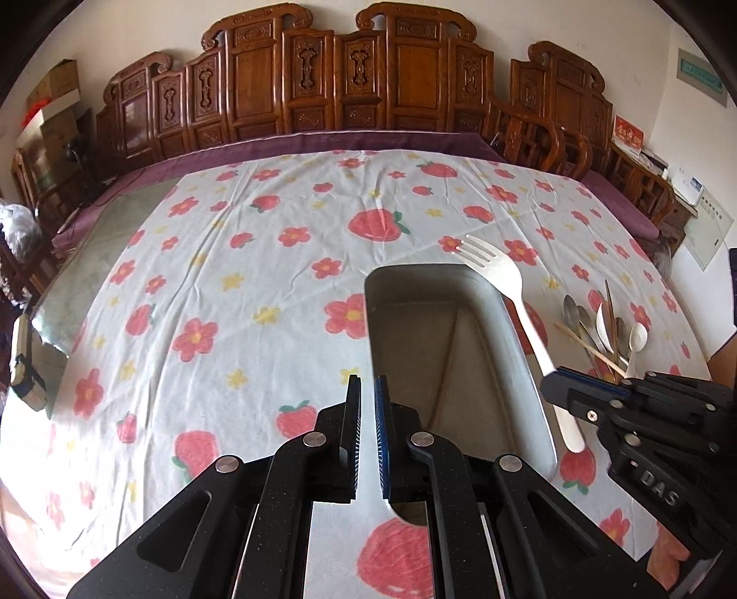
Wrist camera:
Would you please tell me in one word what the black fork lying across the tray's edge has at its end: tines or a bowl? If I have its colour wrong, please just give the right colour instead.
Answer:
White
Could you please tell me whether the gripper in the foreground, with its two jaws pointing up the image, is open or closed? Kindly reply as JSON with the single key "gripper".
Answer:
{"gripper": "open"}
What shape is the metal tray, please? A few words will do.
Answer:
Rectangular with rounded corners
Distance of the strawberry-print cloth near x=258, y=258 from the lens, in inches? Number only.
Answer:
13.2
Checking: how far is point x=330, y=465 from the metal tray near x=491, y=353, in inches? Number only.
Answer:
8.8
